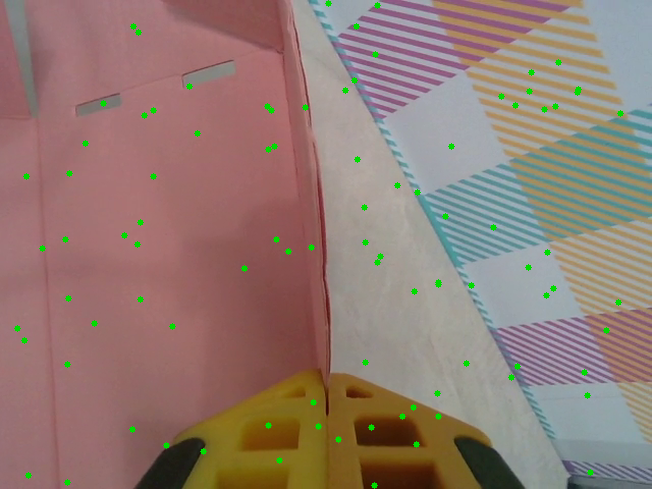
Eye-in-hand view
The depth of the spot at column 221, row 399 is 5.6 inches.
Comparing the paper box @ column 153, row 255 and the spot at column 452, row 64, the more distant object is the spot at column 452, row 64.
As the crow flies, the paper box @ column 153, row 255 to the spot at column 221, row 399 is 2.4 inches.
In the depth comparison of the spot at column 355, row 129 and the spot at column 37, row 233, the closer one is the spot at column 37, row 233.
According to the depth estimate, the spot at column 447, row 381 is 13.4 inches from the camera.
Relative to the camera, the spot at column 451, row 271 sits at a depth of 15.4 inches.
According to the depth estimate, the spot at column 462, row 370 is 14.2 inches from the camera.
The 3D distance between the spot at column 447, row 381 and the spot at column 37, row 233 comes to 12.2 inches.
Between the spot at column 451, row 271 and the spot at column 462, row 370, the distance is 3.6 inches.
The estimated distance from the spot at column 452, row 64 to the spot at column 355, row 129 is 3.8 inches.
